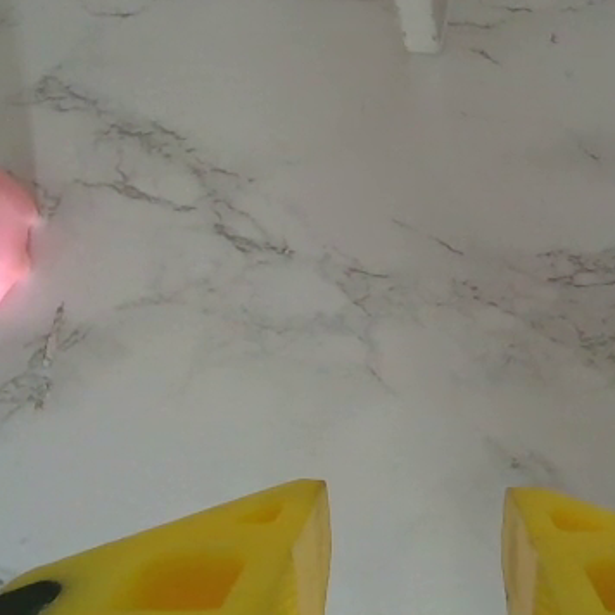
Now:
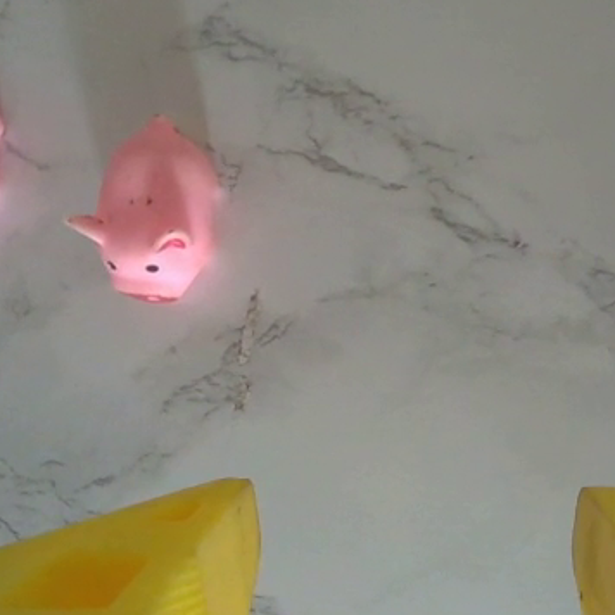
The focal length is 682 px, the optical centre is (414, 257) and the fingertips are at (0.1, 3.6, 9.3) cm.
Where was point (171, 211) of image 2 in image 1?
out of view
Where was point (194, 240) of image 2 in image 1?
out of view
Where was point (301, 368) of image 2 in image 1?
[95, 368]
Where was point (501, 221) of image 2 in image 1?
[273, 232]
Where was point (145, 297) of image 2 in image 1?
out of view
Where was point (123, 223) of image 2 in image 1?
out of view
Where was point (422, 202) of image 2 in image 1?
[207, 220]
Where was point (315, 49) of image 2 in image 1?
[129, 98]
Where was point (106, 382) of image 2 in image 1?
out of view
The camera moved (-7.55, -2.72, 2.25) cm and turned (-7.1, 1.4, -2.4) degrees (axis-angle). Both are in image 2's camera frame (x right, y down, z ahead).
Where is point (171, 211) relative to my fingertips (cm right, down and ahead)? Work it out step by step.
Match in image 1: out of view, so can't triangulate
Estimated depth ≈ 17.9 cm
Right of the camera = (x - centre x) · depth / focal length = (171 - 414) · 17.9 / 682 = -6.4 cm
Down from the camera = (y - centre y) · depth / focal length = (211 - 257) · 17.9 / 682 = -1.2 cm
From the fingertips = (right, down, depth) - fingertips = (-6.4, -1.2, 17.9) - (0.1, 3.6, 9.3) = (-6.5, -4.8, 8.6) cm
Between the fingers? no
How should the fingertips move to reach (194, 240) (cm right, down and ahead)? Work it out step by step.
Match in image 1: out of view, so can't triangulate
Estimated depth ≈ 18.3 cm
Right of the camera = (x - centre x) · depth / focal length = (194 - 414) · 18.3 / 682 = -5.9 cm
Down from the camera = (y - centre y) · depth / focal length = (240 - 257) · 18.3 / 682 = -0.5 cm
From the fingertips = (right, down, depth) - fingertips = (-5.9, -0.5, 18.3) - (0.1, 3.6, 9.3) = (-6.0, -4.1, 9.0) cm
Between the fingers? no
